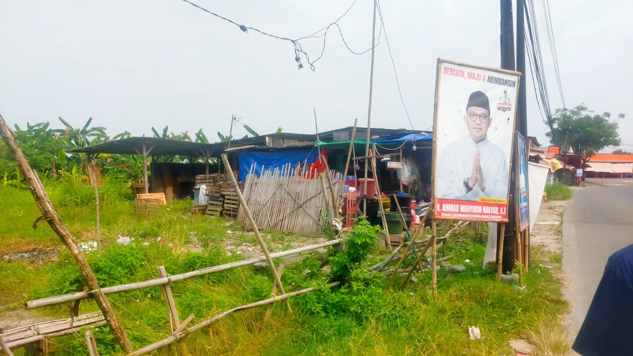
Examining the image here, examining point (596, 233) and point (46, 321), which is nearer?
point (46, 321)

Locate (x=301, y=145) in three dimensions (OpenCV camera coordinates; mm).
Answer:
(-486, -1069, 13016)

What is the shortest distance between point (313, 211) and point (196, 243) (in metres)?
2.82

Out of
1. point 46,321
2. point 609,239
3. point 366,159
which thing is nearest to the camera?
point 46,321

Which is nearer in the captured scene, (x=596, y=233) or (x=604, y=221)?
(x=596, y=233)

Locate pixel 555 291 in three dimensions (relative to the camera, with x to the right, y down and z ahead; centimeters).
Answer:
(315, 150, 520)

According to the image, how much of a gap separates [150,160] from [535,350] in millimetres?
20006

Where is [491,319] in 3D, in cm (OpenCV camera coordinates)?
(187, 151, 422)

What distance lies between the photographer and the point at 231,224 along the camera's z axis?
11.1 m

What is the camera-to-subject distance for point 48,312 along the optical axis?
192 inches

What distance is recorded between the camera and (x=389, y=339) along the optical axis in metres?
3.63

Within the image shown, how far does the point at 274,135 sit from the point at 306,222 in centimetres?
645

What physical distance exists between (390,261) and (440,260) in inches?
30.8

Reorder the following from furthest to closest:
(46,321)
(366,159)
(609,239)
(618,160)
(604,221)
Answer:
(618,160), (604,221), (609,239), (366,159), (46,321)

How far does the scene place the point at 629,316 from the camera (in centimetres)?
133

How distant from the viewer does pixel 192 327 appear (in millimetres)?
3338

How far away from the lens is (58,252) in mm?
7562

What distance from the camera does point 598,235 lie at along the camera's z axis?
9.38 meters

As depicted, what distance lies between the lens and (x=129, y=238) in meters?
8.14

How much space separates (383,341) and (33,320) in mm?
4154

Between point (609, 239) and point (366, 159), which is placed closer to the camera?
point (366, 159)

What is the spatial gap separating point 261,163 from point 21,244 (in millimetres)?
7823

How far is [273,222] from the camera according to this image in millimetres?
10344
